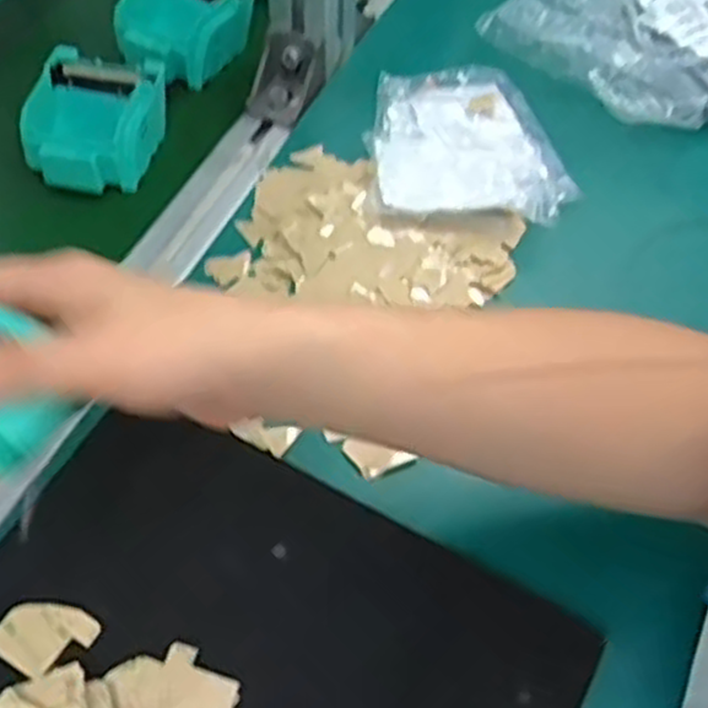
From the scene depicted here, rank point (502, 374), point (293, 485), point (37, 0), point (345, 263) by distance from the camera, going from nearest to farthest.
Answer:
point (502, 374), point (293, 485), point (345, 263), point (37, 0)

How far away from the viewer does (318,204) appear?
50.5 centimetres

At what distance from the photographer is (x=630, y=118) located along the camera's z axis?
524 mm

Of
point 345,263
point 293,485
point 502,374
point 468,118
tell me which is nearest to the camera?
point 502,374

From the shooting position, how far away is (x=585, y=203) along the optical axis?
0.523 metres

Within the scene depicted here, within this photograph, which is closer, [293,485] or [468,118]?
[293,485]

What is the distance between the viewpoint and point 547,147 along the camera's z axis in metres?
0.532

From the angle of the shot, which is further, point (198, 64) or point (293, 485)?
point (198, 64)

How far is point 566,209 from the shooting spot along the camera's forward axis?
0.530 meters

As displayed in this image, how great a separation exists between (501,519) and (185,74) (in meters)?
0.350

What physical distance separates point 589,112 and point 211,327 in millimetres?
326

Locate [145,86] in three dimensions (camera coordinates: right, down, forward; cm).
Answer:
(-12.5, -16.0, 51.7)

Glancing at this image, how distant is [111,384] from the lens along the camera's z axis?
28.4cm

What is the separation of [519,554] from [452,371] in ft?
0.367

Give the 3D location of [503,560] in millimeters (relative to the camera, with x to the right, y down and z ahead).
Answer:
(66, 91, 395)

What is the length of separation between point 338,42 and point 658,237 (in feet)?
0.749

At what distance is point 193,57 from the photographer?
1.820 feet

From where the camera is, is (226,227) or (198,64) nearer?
(226,227)

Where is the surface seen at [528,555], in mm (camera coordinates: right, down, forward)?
(77, 89, 395)

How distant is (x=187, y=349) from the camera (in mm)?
292

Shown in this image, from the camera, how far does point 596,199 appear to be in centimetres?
52.1

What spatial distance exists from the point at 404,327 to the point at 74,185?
279 millimetres

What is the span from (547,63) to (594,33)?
33 mm
